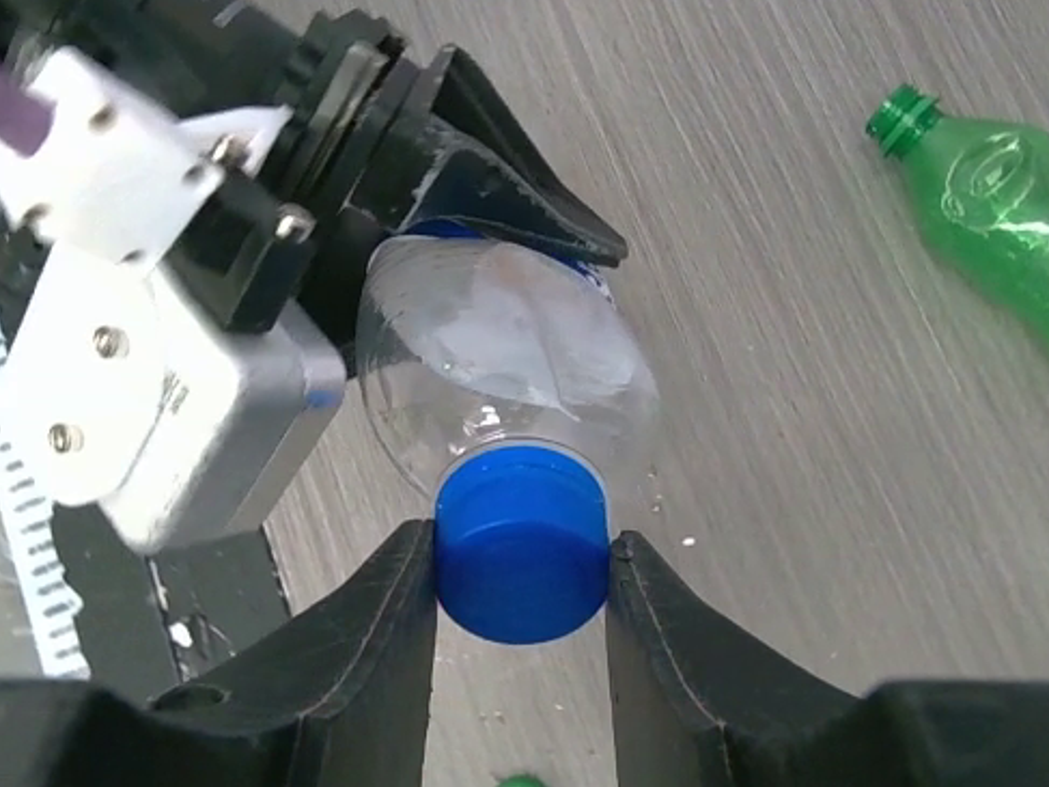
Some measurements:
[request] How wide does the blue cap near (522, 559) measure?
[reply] 2.7 cm
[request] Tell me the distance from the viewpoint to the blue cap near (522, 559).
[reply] 13.3 cm
